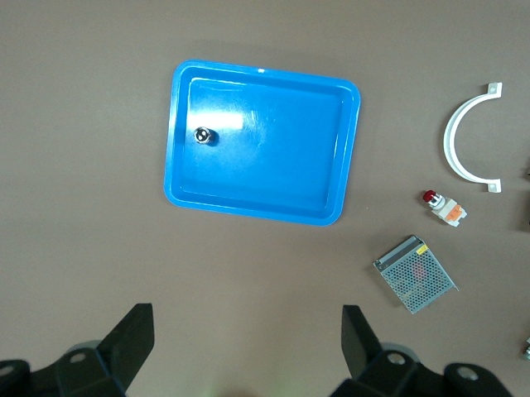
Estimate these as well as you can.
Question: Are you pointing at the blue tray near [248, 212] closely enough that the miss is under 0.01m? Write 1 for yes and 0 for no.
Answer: 0

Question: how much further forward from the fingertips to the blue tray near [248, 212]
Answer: Ignoring sideways offset, the blue tray near [248, 212] is ahead of the fingertips along the tool axis by 437mm.

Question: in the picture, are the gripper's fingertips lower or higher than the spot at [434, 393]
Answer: In the picture, the gripper's fingertips appear higher than the spot at [434, 393].

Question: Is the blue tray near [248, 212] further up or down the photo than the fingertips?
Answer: In the photo, the blue tray near [248, 212] appears further up.

